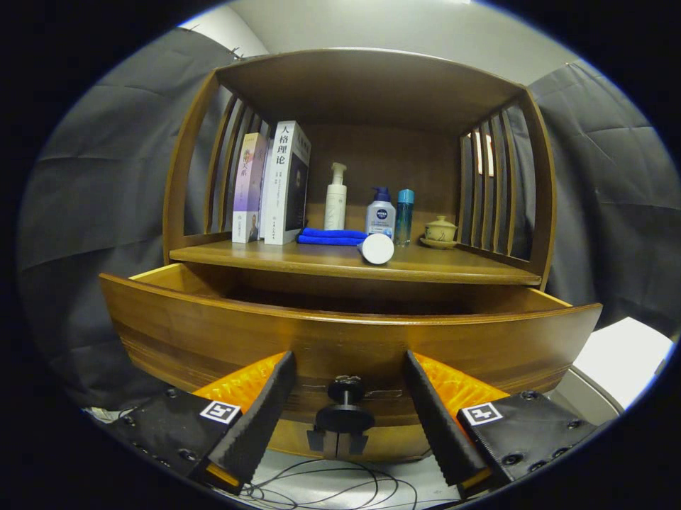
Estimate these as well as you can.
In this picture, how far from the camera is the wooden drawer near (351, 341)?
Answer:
It's roughly 13.6 cm from the lens.
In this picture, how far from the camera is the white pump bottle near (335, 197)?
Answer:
It's roughly 48.4 cm from the lens.
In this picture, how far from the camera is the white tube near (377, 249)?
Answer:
It's roughly 26.4 cm from the lens.
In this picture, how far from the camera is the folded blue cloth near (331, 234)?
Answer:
It's roughly 43.7 cm from the lens.
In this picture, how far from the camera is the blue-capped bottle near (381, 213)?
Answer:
It's roughly 47.5 cm from the lens.
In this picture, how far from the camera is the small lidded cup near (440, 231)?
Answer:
It's roughly 48.1 cm from the lens.
